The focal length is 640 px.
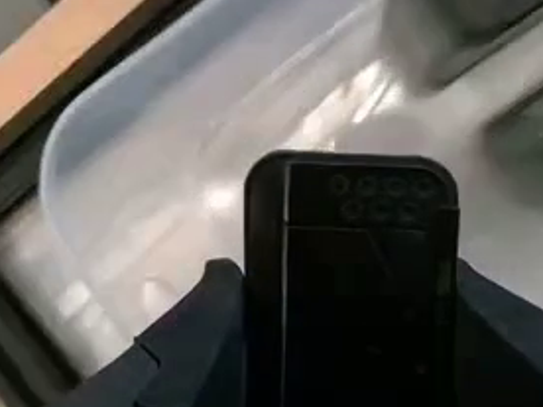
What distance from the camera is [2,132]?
21.1cm

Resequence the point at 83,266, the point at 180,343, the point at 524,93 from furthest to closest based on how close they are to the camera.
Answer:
the point at 83,266 → the point at 524,93 → the point at 180,343

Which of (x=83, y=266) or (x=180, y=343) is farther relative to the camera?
(x=83, y=266)

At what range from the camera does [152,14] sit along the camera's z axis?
8.11 inches

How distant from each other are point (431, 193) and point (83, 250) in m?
0.165

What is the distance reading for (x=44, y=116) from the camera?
211 millimetres

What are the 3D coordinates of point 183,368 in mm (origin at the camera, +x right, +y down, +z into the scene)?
(-9, 17, 68)

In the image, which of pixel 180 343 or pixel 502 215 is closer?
pixel 180 343

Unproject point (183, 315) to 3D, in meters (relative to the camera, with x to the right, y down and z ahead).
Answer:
(-0.011, 0.014, 0.082)

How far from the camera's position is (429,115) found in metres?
0.207

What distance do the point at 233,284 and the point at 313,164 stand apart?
21 millimetres

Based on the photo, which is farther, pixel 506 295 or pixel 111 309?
pixel 111 309

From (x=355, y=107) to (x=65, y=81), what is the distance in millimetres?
96

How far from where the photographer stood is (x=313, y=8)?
0.684 ft

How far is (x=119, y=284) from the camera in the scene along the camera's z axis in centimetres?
22.7

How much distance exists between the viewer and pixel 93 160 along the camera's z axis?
22.2cm

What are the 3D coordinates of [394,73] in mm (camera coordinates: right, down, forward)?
(40, -43, 207)

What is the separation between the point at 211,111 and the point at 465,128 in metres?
0.084

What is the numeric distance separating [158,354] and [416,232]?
4.0 centimetres

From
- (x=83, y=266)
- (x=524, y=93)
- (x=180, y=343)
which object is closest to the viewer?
(x=180, y=343)

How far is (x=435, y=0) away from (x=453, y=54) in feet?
0.057

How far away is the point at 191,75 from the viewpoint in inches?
8.45

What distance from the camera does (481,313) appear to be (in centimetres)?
8.2
